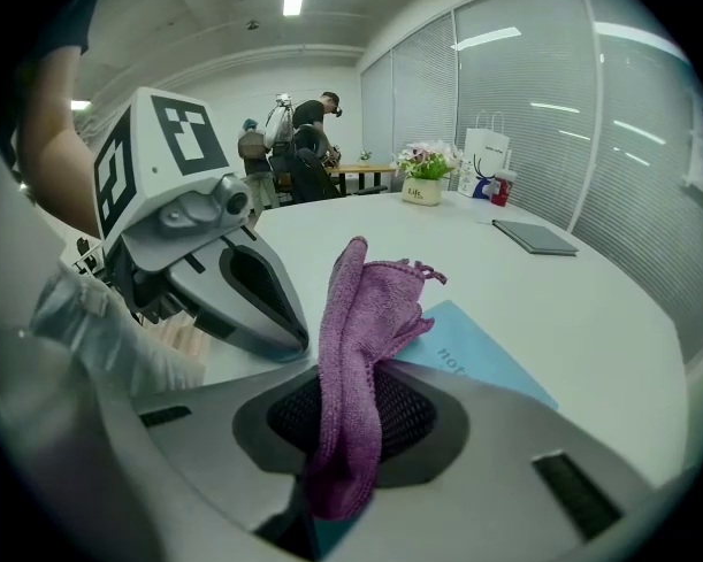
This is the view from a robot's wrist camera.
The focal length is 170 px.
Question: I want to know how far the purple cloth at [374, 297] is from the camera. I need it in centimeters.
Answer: It's roughly 9.2cm from the lens.

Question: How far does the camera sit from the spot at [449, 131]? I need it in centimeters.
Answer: It's 111.2cm away.

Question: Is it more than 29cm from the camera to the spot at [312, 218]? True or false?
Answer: true

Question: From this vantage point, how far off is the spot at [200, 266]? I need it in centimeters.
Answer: The depth is 8.6cm.

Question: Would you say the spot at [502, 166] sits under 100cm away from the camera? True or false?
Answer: true

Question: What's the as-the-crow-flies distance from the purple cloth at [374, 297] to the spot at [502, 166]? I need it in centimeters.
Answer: Close to 83.4cm.

